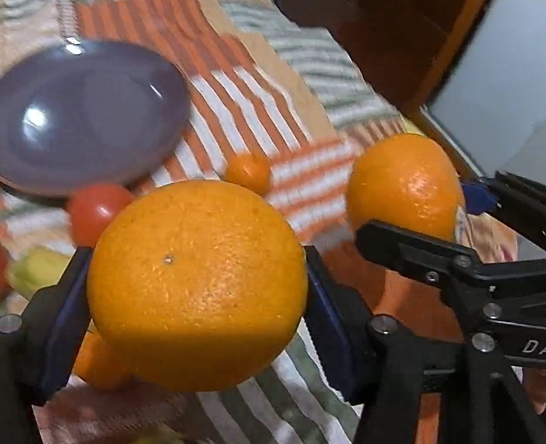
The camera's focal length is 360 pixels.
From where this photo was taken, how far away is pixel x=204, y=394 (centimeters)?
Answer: 18.8 cm
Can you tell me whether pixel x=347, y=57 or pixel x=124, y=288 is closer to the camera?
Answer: Pixel x=124, y=288
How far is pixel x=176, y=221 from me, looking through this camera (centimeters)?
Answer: 9.2 cm
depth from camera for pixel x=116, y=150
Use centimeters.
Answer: 25.1 cm
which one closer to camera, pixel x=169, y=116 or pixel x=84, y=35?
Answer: Pixel x=169, y=116
